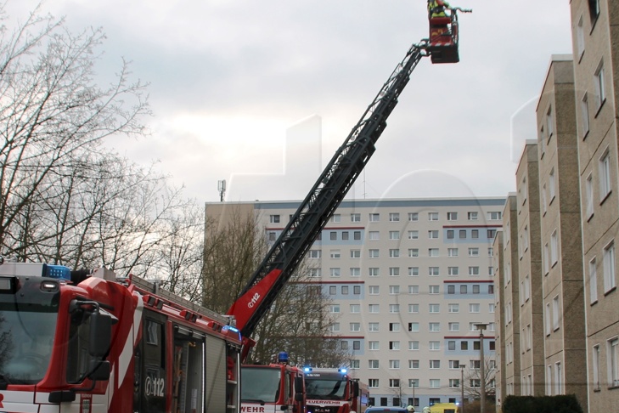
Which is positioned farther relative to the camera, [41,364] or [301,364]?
[301,364]

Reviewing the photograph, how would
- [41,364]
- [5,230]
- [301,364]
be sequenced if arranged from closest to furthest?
[41,364] → [5,230] → [301,364]

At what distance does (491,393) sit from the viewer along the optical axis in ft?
258

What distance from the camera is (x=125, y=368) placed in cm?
837

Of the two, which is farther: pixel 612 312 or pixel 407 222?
pixel 407 222

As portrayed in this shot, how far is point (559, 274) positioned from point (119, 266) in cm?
1596

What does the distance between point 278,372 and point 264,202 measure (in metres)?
21.2

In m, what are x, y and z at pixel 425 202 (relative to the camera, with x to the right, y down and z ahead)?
(4.96, -0.15, 35.12)

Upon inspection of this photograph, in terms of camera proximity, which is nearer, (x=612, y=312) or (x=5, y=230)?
(x=5, y=230)

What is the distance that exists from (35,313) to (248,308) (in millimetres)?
10721

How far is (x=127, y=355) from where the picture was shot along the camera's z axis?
8420 millimetres

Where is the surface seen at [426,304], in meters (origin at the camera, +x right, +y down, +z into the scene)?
(9.57, 8.02, 66.70)

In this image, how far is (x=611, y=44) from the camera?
68.4 ft

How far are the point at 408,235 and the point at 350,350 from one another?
4595 centimetres

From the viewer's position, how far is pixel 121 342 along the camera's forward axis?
834cm

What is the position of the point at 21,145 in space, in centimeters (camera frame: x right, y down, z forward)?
(-583, -122, 1666)

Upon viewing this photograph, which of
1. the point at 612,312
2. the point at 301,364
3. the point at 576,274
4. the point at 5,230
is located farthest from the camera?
the point at 301,364

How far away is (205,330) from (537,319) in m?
29.0

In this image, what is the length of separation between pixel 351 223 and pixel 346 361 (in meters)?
13.4

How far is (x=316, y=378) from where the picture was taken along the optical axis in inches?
1026

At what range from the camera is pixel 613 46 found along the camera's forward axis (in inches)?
820

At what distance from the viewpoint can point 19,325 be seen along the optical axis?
24.7 feet

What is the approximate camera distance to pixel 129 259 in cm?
2128
